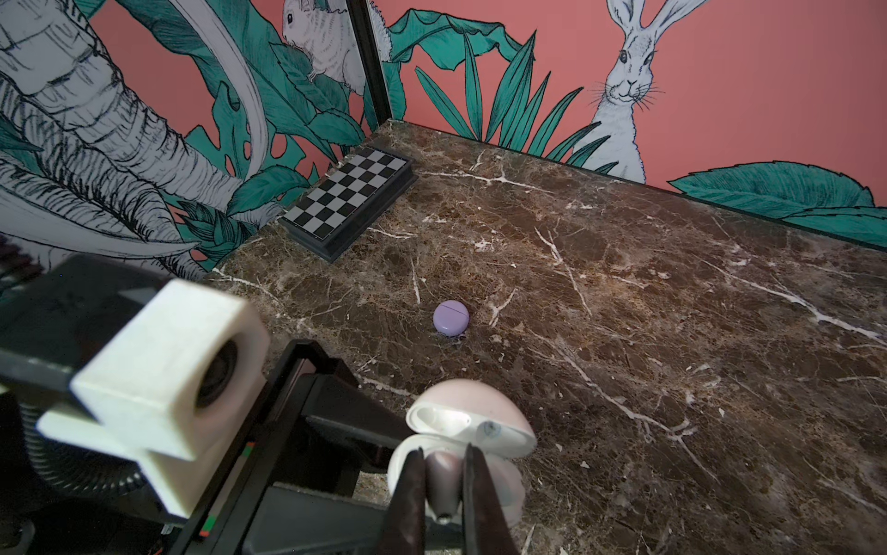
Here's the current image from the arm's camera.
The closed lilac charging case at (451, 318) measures 1.9 inches across.
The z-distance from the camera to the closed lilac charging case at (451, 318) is 16.6 inches.
